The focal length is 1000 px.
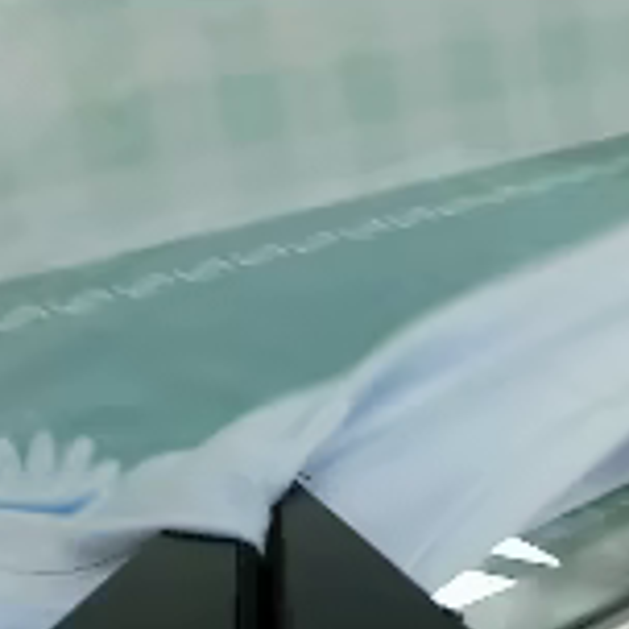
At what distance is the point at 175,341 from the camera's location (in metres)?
0.524

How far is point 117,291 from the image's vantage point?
50.7 centimetres

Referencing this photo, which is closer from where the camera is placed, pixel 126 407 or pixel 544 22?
pixel 126 407

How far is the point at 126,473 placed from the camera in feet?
1.667

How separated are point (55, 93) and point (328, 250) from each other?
0.174m

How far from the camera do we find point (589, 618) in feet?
2.258

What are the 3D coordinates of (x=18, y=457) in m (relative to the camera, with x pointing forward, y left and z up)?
(0.482, 0.146, -0.070)

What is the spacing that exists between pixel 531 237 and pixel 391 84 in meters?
0.140

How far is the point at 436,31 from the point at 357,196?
11.5 cm

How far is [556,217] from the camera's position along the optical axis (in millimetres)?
658

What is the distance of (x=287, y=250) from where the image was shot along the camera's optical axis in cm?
55.7

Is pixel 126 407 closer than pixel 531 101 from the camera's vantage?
Yes

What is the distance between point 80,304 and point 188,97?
0.406 feet

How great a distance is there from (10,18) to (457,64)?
0.269 metres

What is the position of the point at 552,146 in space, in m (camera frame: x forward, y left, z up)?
(0.654, -0.154, 0.108)

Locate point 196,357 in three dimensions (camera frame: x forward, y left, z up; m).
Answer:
(0.530, 0.063, -0.023)

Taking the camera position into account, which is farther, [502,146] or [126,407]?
[502,146]

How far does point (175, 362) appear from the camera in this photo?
52.4cm

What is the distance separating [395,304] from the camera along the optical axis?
595mm

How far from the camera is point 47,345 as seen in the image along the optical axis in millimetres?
489

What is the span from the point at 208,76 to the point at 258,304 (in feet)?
0.409
